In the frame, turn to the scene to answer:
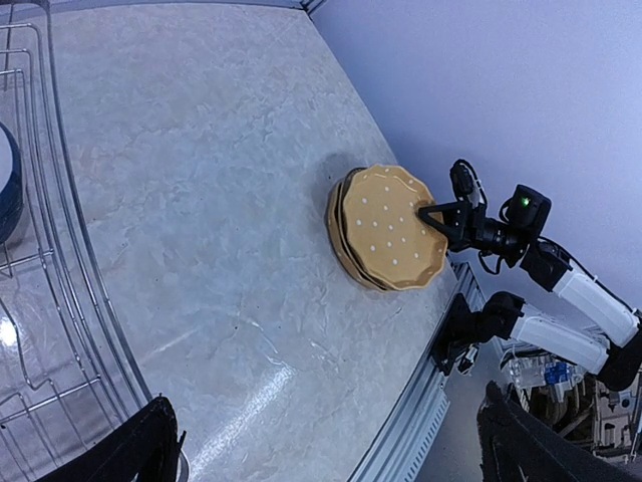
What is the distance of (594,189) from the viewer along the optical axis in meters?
0.571

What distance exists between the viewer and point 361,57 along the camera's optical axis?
737 mm

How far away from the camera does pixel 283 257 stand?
0.436m

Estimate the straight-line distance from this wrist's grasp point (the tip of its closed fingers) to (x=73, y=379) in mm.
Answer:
260

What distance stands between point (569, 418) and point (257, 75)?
3991mm

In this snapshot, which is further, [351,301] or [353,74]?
[353,74]

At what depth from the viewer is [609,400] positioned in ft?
8.703

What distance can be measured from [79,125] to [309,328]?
354mm

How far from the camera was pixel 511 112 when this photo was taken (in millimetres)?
614

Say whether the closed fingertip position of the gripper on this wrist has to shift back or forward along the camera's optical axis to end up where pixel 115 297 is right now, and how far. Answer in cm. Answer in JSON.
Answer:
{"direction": "forward", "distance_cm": 18.8}

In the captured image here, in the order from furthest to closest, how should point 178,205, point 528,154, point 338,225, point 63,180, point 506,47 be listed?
point 528,154
point 506,47
point 338,225
point 178,205
point 63,180

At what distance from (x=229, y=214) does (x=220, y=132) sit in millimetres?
112

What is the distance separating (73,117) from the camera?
11.36 inches

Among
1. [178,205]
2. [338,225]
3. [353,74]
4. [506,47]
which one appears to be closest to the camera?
[178,205]

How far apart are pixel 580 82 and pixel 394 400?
66.6 centimetres

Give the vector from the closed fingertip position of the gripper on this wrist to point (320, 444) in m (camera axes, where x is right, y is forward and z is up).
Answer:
(-0.003, 0.289, -0.195)

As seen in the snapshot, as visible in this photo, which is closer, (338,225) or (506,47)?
(338,225)

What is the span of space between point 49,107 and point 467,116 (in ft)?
2.356

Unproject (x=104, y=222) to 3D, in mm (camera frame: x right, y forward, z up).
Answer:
(-206, 293, 18)

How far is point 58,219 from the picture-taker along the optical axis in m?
0.260

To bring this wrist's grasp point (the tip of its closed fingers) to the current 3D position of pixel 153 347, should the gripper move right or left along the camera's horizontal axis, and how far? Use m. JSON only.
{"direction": "left", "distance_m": 0.157}

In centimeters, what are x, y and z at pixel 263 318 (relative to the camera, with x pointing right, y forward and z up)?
(-6.6, 38.9, -8.6)

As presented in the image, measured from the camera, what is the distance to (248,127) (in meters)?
0.457

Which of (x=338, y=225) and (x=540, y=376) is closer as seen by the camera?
(x=338, y=225)

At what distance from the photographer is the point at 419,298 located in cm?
62.4

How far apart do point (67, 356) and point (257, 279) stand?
223mm

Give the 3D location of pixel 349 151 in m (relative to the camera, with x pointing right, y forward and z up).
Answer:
(0.048, 0.607, 0.158)
